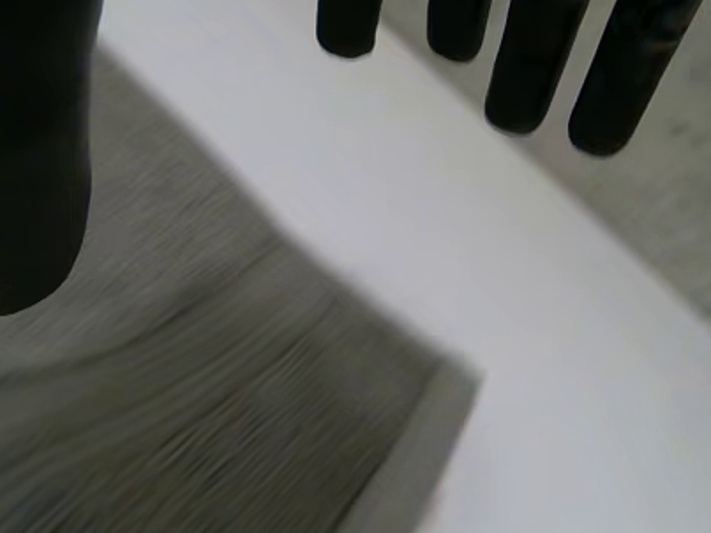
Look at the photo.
**What's farther from the viewpoint: the point at [140, 36] or the point at [404, 159]?**
the point at [404, 159]

**By what amount is the point at [309, 9] deeper than the point at [598, 318], in m?**
~0.109 metres

**Depth comparison between the point at [581, 334] and the point at [463, 355]: which is farther?**
the point at [581, 334]

**Work out how far the point at [574, 443] is from the camera's viewpoint. Report lengths in m.**
~0.348 metres

